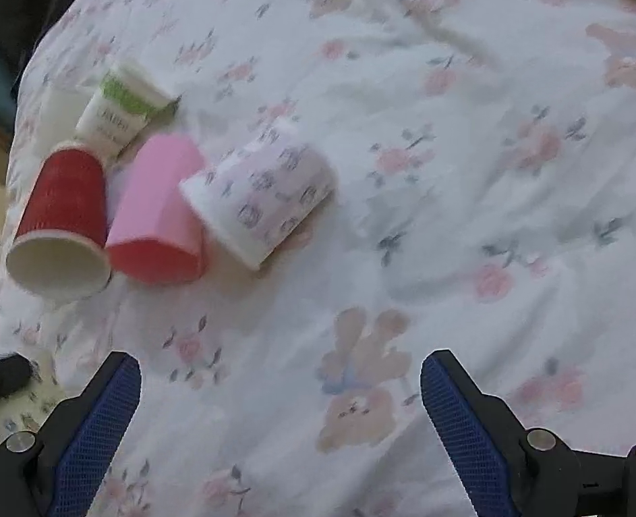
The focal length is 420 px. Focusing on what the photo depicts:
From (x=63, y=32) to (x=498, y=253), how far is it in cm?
72.2

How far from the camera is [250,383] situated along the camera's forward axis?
0.786ft

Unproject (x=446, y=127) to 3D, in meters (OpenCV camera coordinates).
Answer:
(0.083, -0.083, 0.249)

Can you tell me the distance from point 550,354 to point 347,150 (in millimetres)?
179

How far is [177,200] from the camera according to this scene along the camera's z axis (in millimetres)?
255

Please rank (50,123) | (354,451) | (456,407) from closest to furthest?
(456,407) < (354,451) < (50,123)

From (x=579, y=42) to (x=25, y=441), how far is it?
1.113 ft

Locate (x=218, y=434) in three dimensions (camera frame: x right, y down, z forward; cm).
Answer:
(-5.9, 10.9, 23.4)

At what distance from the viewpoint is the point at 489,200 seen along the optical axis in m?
0.22

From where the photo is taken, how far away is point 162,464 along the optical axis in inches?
9.26

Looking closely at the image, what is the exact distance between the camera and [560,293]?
18.9cm

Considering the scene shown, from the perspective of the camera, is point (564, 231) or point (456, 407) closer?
point (456, 407)

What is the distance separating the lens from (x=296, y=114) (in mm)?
298

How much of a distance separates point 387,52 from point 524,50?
106 mm

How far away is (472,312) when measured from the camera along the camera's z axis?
0.21 metres

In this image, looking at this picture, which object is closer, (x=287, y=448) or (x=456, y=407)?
(x=456, y=407)

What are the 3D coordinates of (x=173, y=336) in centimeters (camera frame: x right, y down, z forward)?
(-9.9, 5.5, 27.2)

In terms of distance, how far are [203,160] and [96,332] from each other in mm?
162

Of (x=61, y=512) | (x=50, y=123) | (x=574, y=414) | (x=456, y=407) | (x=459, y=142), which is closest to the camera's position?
(x=61, y=512)

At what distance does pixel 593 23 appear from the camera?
0.21 meters

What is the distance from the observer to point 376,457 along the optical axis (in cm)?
18.9

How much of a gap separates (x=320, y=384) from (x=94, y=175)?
0.27 m
